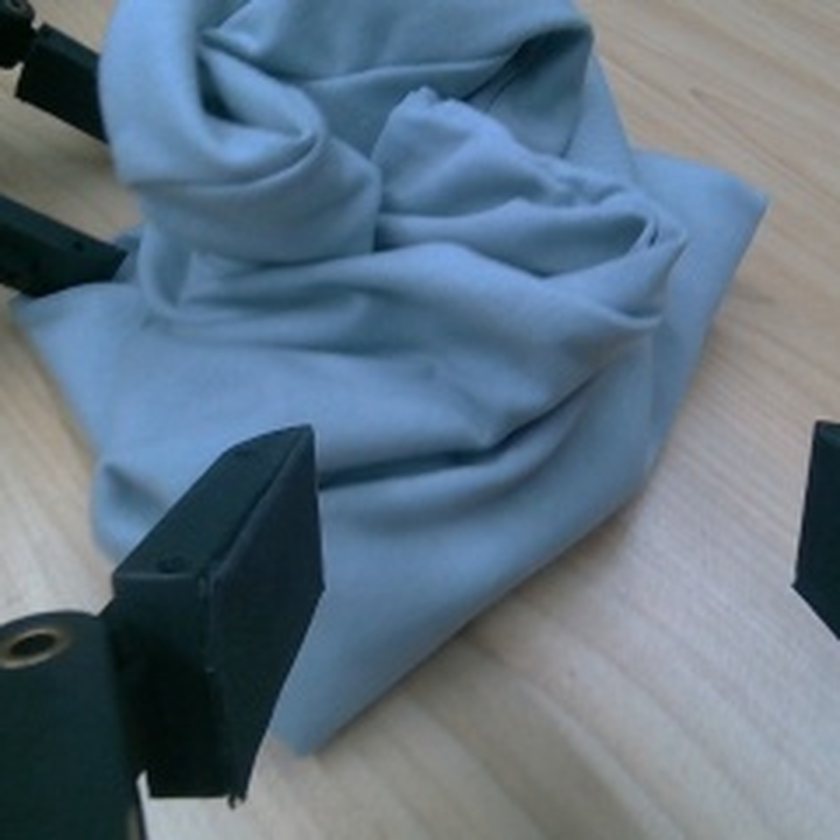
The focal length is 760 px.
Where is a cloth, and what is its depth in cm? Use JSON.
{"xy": [425, 274], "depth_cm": 13.4}
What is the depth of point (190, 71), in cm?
12.9
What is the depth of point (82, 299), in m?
0.191
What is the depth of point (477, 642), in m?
0.155
